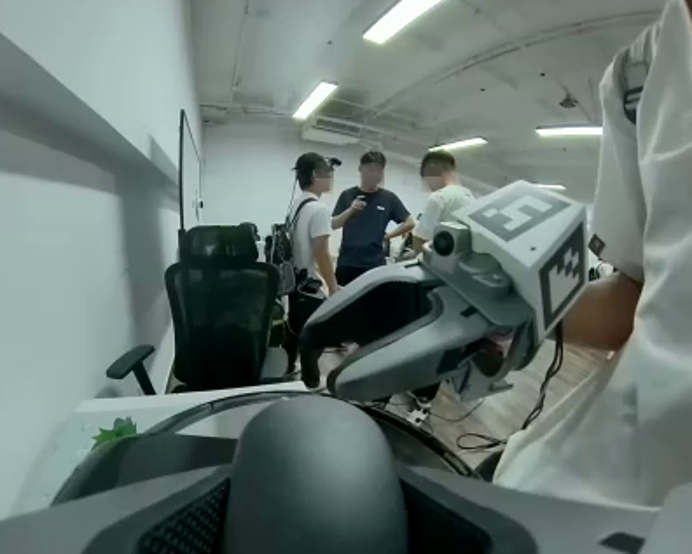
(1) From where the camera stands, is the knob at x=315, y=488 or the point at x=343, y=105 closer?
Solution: knob at x=315, y=488
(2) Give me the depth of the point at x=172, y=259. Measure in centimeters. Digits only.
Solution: 208.4
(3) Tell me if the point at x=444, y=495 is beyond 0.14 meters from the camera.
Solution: No.
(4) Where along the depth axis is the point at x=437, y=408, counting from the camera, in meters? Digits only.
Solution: 1.692
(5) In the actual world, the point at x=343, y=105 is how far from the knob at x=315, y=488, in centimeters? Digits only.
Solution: 512.1
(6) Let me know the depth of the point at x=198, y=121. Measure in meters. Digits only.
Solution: 3.498
